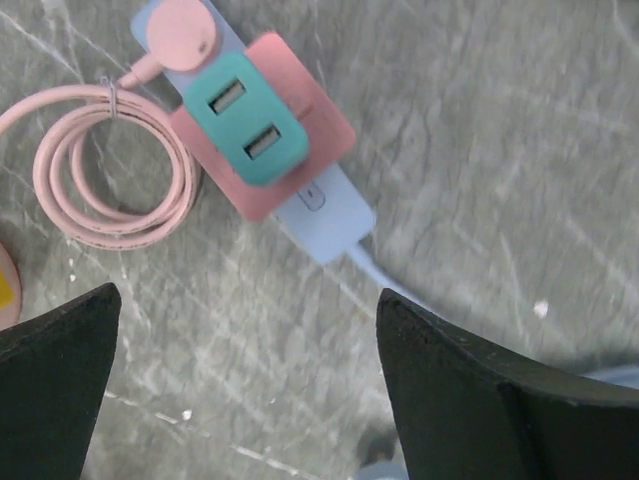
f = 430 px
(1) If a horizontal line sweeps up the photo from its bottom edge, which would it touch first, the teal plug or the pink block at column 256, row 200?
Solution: the pink block
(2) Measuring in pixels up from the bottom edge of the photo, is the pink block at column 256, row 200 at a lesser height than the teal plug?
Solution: yes
